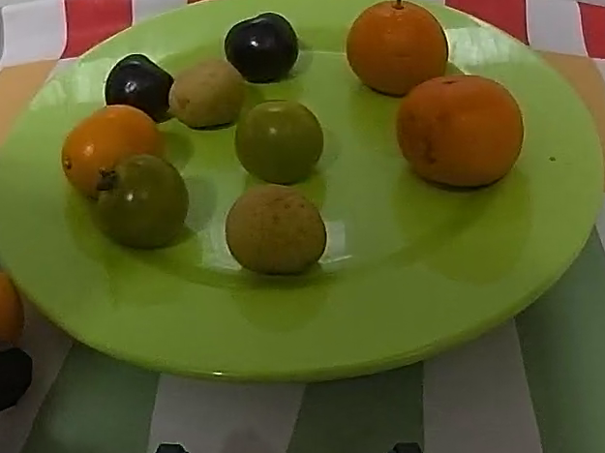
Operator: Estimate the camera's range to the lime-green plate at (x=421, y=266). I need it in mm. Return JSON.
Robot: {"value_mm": 165}
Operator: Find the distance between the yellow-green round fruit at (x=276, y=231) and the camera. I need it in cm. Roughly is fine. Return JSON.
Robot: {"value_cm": 16}
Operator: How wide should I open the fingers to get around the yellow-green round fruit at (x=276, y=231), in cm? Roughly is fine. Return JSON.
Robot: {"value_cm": 3}
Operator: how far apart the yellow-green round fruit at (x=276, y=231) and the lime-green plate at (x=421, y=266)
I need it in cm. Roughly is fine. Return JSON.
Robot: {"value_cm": 4}
